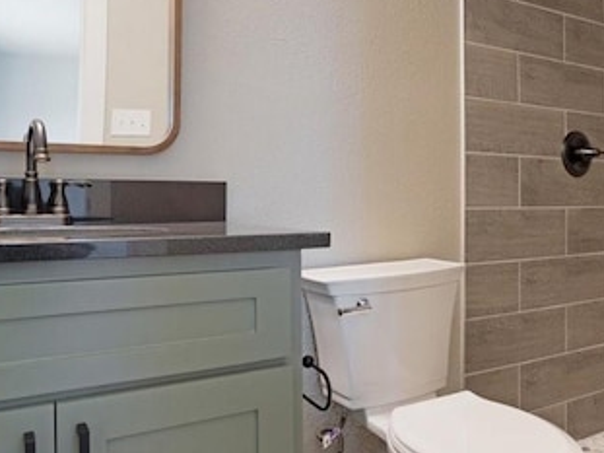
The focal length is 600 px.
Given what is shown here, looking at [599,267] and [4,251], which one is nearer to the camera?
[4,251]

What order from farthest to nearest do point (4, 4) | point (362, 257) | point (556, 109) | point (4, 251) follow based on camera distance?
point (556, 109), point (362, 257), point (4, 4), point (4, 251)

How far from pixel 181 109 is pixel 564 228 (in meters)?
1.50

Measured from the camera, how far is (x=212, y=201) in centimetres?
163

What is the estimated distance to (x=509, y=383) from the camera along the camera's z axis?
6.92 ft

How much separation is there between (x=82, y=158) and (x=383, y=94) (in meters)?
0.89

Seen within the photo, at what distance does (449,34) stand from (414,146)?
1.38ft

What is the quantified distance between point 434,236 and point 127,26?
1.10 meters

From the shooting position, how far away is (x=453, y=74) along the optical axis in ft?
6.57

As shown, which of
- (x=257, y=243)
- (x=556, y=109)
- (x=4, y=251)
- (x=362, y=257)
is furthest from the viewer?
(x=556, y=109)

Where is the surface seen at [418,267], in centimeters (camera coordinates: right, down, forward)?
(34, 12, 171)

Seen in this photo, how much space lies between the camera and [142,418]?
1012 millimetres

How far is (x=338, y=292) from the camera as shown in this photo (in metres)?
1.54

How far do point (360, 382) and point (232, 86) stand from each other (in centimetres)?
86

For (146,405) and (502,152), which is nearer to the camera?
(146,405)

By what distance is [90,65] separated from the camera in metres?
1.53

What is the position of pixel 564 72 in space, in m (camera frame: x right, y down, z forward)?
(1.02, -0.60, 2.21)

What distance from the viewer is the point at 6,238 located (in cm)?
115

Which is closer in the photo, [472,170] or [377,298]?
[377,298]

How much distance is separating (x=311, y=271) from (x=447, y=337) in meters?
0.43

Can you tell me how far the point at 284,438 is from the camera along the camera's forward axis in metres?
1.12

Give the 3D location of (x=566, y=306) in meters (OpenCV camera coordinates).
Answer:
(1.03, 0.31, 2.24)

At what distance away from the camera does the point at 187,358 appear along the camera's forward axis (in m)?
1.04
